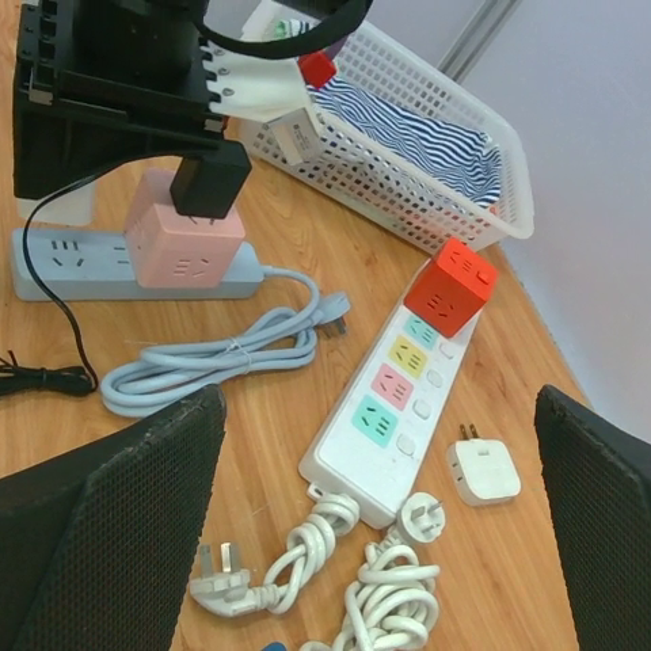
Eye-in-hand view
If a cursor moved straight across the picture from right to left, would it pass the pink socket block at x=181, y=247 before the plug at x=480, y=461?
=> No
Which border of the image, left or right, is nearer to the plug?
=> Right
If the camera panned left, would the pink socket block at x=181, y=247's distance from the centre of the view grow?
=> No
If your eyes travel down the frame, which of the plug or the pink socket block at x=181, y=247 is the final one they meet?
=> The plug
